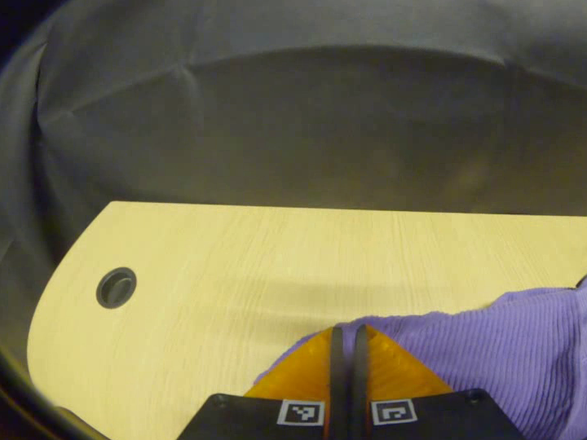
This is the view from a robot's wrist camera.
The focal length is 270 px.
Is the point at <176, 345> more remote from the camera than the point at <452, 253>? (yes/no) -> no
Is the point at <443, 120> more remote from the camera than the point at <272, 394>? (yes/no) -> yes
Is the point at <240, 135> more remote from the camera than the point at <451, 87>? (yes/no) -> yes
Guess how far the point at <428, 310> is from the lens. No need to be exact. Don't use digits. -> seventeen centimetres
